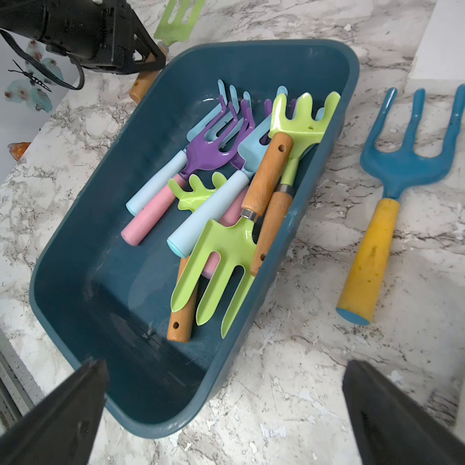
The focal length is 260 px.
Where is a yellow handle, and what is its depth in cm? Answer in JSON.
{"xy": [359, 297], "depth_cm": 19.6}
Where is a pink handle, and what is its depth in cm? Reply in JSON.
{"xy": [142, 223], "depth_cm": 30.8}
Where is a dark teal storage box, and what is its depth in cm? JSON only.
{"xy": [100, 285], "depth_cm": 33.1}
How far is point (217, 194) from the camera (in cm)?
25.5
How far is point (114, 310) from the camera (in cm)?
30.6
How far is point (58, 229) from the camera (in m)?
0.297
